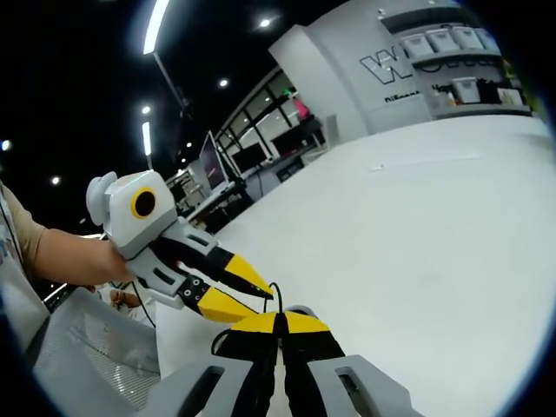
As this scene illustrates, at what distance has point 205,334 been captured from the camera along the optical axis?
0.636ft

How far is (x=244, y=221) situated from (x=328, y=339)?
510 mm

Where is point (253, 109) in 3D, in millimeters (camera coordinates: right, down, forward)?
(-557, -2317, 3274)

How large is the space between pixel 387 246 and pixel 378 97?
2156 mm

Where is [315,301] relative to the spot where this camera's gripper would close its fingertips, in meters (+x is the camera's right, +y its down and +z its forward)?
(0.032, 0.020, 0.047)

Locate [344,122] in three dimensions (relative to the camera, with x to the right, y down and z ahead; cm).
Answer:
(77.6, -118.5, 190.1)

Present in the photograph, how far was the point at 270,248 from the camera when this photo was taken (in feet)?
1.071

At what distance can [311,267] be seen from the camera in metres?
0.225

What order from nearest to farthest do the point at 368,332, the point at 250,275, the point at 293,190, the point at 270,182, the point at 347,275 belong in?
the point at 368,332, the point at 250,275, the point at 347,275, the point at 293,190, the point at 270,182

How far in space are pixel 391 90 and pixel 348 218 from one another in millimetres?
2104

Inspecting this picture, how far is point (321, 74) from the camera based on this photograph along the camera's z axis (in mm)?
1689

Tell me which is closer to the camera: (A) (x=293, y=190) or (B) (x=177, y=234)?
(B) (x=177, y=234)

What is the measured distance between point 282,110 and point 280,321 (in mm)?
3542

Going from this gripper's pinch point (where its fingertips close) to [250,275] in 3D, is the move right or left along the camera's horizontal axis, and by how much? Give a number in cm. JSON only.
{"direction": "left", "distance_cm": 2.9}

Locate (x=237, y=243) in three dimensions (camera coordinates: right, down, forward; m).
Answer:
(-0.101, 0.054, 0.427)

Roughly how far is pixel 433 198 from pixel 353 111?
2083mm

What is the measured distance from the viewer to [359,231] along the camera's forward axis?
236 millimetres

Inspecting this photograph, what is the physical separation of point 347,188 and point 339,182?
0.199ft

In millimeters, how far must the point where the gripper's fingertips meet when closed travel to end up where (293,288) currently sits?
83

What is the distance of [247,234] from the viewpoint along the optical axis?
44.8cm

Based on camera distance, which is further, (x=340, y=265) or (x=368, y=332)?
(x=340, y=265)

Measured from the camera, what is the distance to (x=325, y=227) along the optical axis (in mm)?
293

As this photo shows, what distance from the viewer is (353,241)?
0.737 feet

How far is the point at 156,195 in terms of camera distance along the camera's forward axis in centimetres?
13.6

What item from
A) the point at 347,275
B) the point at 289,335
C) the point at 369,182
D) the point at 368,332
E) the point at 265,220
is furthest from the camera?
the point at 265,220

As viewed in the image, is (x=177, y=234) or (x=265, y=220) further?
(x=265, y=220)

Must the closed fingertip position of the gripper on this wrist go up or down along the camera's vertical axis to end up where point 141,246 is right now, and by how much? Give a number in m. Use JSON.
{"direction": "up", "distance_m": 0.039}
